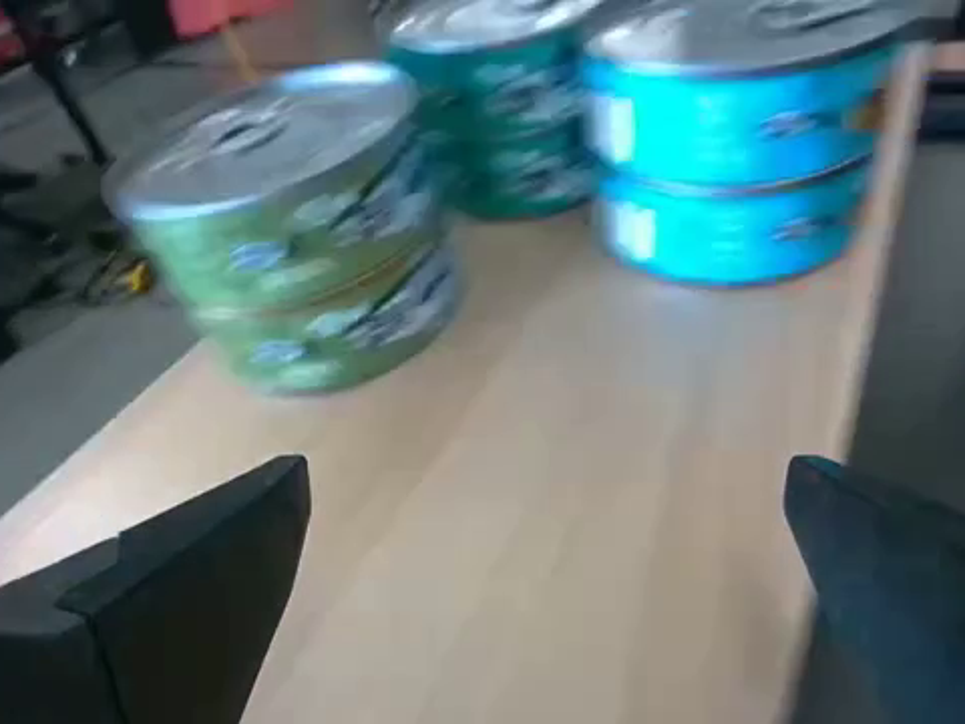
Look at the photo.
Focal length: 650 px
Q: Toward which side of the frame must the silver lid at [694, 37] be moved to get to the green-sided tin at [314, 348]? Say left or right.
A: Left.
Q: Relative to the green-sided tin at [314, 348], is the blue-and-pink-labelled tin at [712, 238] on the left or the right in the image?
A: Right.
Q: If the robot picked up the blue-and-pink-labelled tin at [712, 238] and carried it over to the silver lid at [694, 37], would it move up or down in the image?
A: Up.
